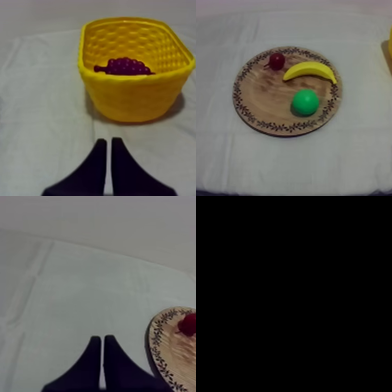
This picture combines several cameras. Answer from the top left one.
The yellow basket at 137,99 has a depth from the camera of 0.284 m.
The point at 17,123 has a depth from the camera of 0.360 m.
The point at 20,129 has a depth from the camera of 0.349 m.
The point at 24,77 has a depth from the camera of 0.466 m.
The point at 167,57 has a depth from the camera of 0.378 m.
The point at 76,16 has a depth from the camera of 0.604 m.
